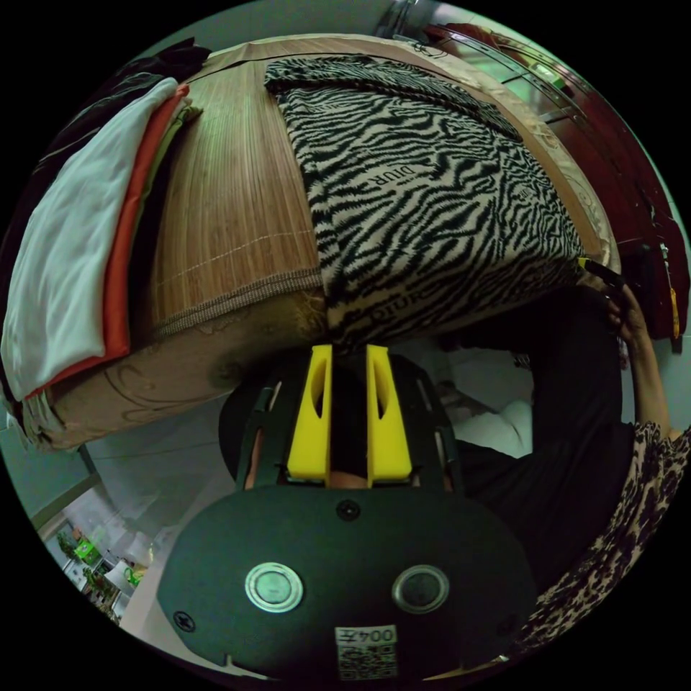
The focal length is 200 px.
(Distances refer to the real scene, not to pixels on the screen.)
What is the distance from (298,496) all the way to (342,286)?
0.156 m

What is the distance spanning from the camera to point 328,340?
222 millimetres

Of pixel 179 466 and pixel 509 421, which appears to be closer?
pixel 509 421

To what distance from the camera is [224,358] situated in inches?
7.54

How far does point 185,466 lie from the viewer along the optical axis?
2.435ft

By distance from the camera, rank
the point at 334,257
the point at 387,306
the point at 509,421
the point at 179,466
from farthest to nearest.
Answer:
1. the point at 179,466
2. the point at 509,421
3. the point at 387,306
4. the point at 334,257

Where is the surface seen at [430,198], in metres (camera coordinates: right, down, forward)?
(0.097, -0.179, 0.184)

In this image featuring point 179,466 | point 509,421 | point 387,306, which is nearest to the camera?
point 387,306

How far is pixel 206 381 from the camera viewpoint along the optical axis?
21.7 cm

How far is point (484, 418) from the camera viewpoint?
37.4 centimetres

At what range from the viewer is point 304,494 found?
49mm

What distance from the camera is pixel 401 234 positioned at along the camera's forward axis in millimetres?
177

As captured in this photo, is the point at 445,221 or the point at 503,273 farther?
the point at 503,273

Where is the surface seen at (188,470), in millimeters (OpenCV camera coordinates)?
(-814, 601, 741)

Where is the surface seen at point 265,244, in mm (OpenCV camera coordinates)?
(-73, -96, 157)

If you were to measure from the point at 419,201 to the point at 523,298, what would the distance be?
0.284 m

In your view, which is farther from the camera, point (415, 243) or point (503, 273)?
point (503, 273)

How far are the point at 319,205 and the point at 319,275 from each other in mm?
75

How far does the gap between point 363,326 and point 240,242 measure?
0.478 feet

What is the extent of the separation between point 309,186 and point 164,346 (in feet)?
0.713

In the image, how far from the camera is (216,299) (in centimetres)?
15.4

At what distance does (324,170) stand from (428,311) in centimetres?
20.2

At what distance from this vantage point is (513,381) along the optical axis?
3.310 feet
